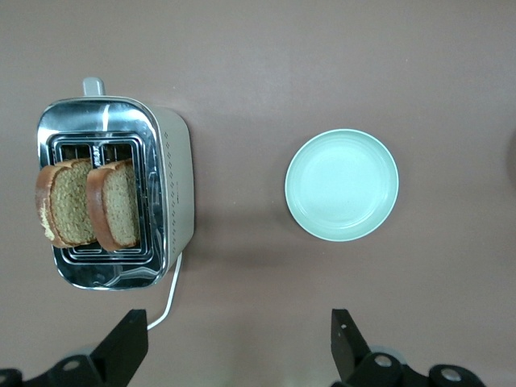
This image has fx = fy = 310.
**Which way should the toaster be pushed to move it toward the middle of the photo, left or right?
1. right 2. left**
1. right

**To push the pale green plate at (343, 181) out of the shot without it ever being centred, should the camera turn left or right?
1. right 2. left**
2. left

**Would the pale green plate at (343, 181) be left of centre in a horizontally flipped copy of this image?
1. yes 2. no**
1. yes

